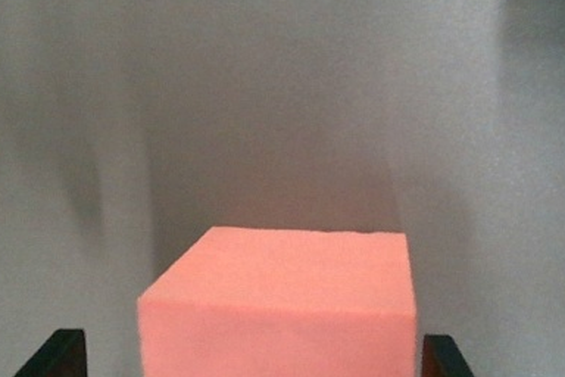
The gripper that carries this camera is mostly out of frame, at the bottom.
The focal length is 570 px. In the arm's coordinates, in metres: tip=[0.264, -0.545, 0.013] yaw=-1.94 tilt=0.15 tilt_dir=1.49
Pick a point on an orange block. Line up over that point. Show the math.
Orange block: pixel (280, 355)
Spot straight below the gripper: (255, 363)
Error right in the picture ≈ 0.014 m
Error up in the picture ≈ 0.023 m
Picture right, in the arm's axes = (cos(yaw), sin(yaw)) = (cos(-1.94), sin(-1.94)) = (-0.361, -0.933)
Picture up, in the arm's axes = (-sin(yaw), cos(yaw)) = (0.933, -0.361)
Move = error right * picture right + error up * picture up = 0.014 * (-0.361, -0.933) + 0.023 * (0.933, -0.361) = (0.016, -0.021) m
New position = tip + move = (0.264, -0.545) + (0.016, -0.021) = (0.280, -0.566) m
Length of the move = sqrt(0.016^2 + (-0.021)^2) = 0.026 m
Already lined up (within 0.02 m)? 0.026 >= 0.02, so no
